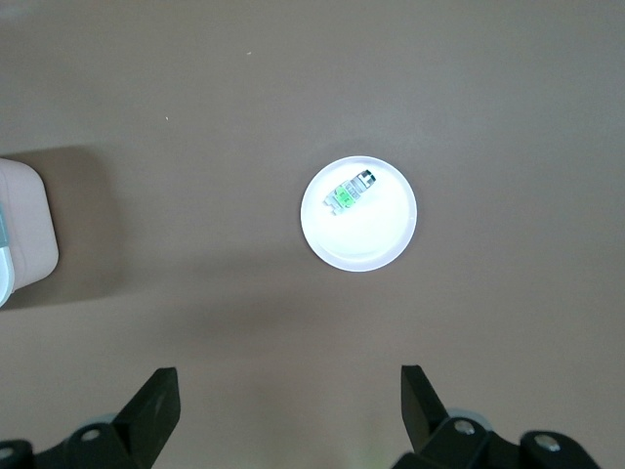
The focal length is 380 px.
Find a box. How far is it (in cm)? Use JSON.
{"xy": [24, 226], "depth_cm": 55.1}
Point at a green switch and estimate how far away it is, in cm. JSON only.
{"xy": [348, 192], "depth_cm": 58.6}
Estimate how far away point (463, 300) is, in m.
0.633
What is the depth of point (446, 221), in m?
0.616
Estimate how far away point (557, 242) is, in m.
0.617
